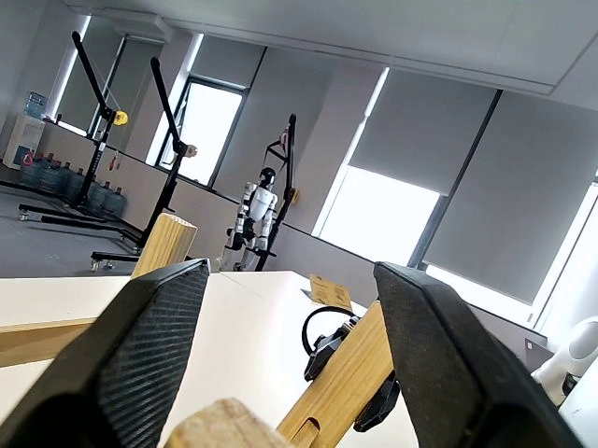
(1) I need to know: is point (55,290) over 1000 millimetres from the camera?
Solution: no
(2) How far is point (499,87) from me, looking through this camera? Tell me briefly.
Solution: Approximately 2246 millimetres.
(3) What is the distance between the camera and point (313,277)? Answer in a sentence.
Solution: Point (313,277) sits about 1219 millimetres away.
(4) Find the distance between point (169,309) and the camera. Tell me briefly.
Solution: Estimated at 73 millimetres.
(5) What is the distance between the camera and point (190,325)? Answer in a sentence.
Solution: The camera is 87 millimetres from point (190,325).
